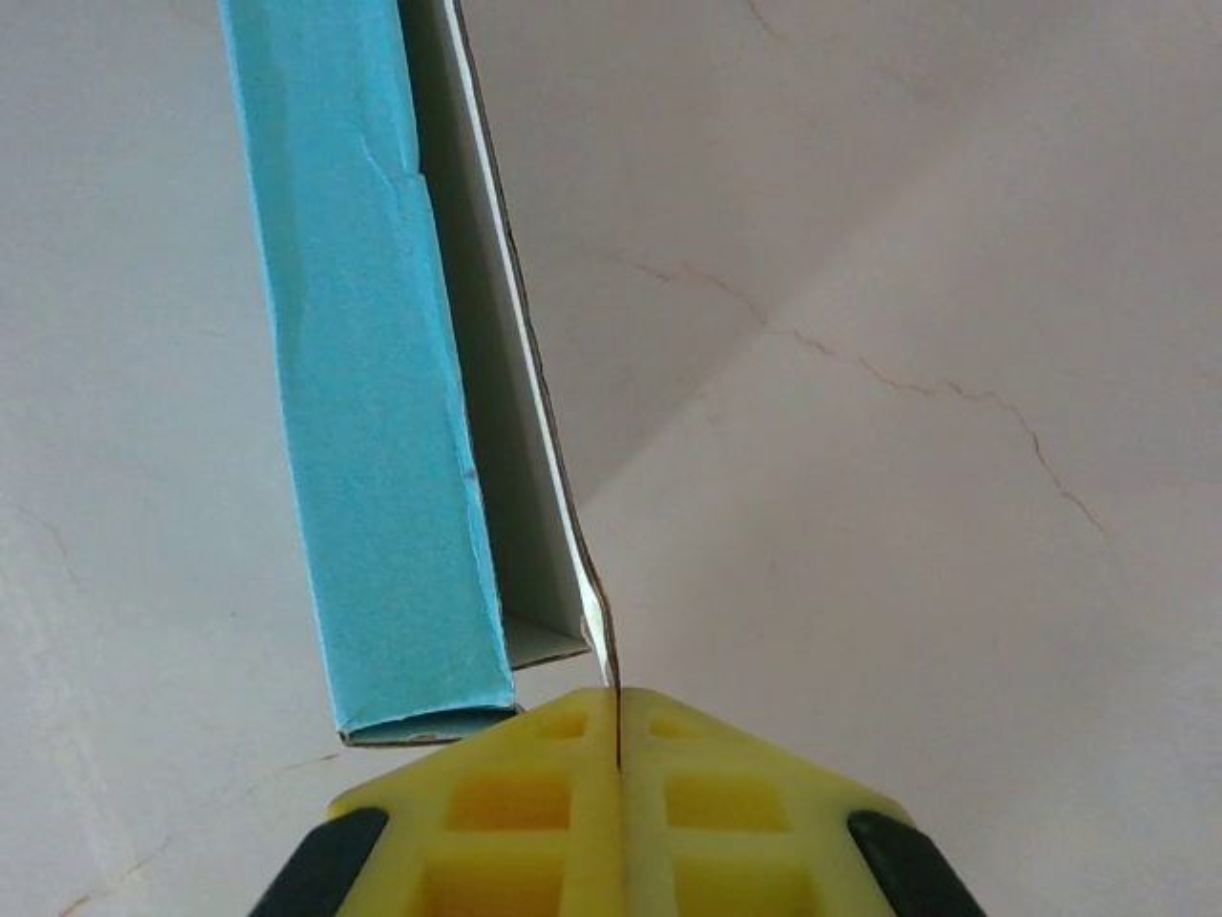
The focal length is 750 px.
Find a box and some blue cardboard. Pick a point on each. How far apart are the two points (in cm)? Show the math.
Box: at (451, 572), depth ~ 10.0 cm
Blue cardboard: at (367, 362), depth ~ 10.1 cm
Difference across the image ~ 3.0 cm
Depth difference = 10.1 - 10.0 = 0.1 cm
Distance = sqrt(difference across the image**2 + depth difference**2) = sqrt(3.0**2 + 0.1**2) = 3.0 cm
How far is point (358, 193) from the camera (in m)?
0.106
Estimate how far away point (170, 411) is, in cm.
22.2
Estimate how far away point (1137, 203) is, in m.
0.316
